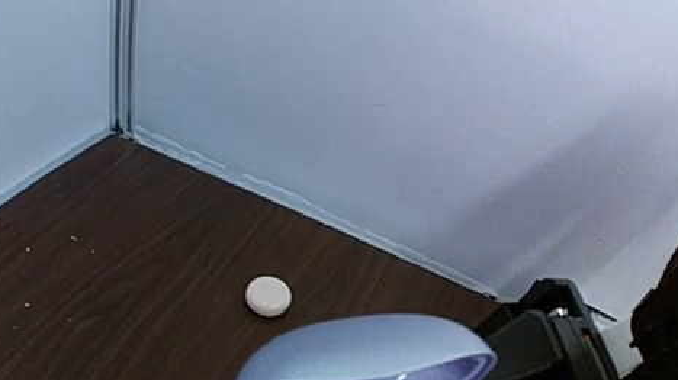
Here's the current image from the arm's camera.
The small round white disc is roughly 4.8 cm across.
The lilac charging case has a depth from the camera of 9.7 cm.
